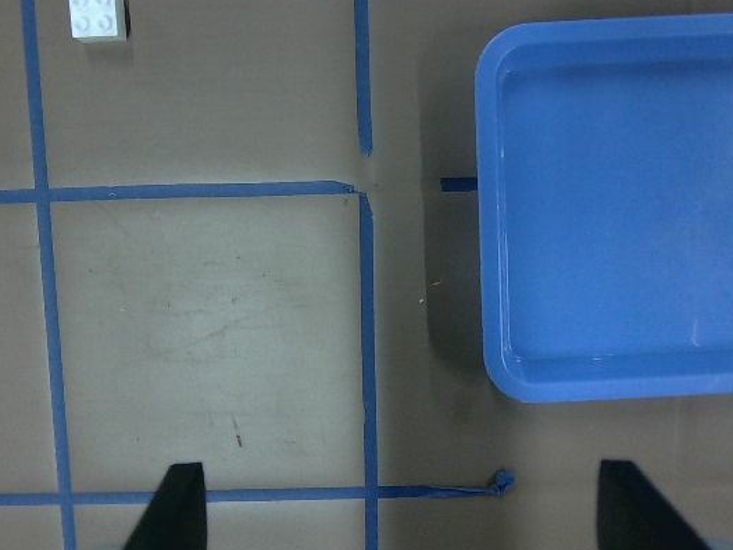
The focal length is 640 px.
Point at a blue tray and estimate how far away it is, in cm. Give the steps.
Pixel: (636, 138)
Edges: (634, 18), (646, 396)
Size in the image = √((646 - 634)² + (396 - 18)²) = 378 px
True size ≈ 26.4 cm
Depth = focal length · true size / size in the image = 640 · 26.4 / 378 = 44.7 cm
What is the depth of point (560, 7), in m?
0.462
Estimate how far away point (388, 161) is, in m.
0.476
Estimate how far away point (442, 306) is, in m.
0.488
